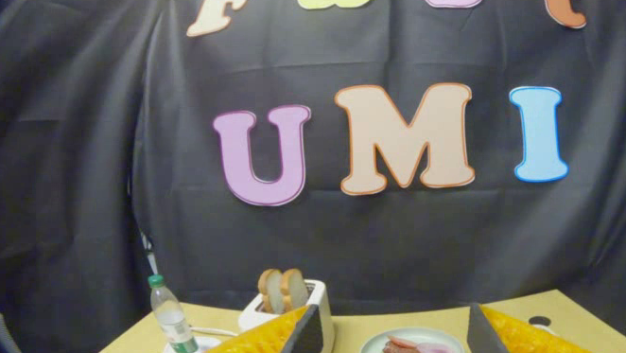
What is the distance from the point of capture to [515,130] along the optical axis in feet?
2.182

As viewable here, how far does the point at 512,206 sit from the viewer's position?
2.196ft

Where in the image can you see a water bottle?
(169, 314)

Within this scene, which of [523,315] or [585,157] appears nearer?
[523,315]

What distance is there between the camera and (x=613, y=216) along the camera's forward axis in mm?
552

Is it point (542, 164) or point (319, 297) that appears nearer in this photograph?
point (319, 297)

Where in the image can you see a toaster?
(320, 300)

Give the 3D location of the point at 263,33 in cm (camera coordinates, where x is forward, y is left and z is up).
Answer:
(83.3, 17.8, 47.9)

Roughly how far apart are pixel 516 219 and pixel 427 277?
30.0cm

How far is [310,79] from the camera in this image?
805 millimetres

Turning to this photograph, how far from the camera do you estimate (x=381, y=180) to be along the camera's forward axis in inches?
30.05

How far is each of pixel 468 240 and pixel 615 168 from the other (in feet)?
1.664

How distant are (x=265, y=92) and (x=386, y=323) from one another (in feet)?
2.450

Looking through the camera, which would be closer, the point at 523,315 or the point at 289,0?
the point at 523,315

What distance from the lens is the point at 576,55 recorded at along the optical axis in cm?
59.2

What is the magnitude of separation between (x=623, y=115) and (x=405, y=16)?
2.338 ft

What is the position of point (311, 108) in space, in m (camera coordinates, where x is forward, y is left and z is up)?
(0.811, 0.010, 0.206)

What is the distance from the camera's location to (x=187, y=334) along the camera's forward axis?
49.9cm

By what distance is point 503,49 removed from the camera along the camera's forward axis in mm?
660
